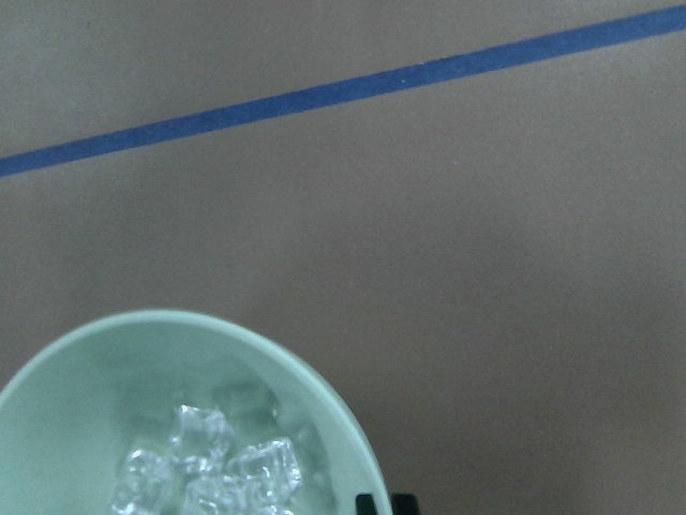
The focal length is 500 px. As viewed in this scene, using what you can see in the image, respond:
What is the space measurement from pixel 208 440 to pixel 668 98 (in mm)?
219

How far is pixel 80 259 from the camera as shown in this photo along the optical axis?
23.6 cm

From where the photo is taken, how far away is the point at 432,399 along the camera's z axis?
0.626 feet

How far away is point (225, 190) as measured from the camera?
22.2 cm

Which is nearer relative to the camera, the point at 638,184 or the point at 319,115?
the point at 638,184

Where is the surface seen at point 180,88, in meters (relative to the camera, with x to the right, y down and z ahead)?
(-0.077, -0.079, 0.234)

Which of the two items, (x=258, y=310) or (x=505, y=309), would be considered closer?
(x=505, y=309)

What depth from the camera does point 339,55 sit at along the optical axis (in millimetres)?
216

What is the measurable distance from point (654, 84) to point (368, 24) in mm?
116

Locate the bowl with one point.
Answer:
(130, 355)

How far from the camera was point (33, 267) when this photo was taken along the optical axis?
24.2 centimetres

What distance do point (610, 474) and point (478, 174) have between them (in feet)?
0.39

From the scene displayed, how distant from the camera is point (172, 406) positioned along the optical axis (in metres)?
0.20

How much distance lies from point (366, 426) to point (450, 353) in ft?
0.14

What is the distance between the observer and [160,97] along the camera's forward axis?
0.24 metres

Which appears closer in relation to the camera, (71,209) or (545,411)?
(545,411)

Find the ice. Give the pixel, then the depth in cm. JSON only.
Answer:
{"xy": [205, 462], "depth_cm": 19.7}

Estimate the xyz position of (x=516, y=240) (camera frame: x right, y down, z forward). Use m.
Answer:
(0.066, -0.006, 0.190)

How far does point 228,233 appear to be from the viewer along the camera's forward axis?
219mm
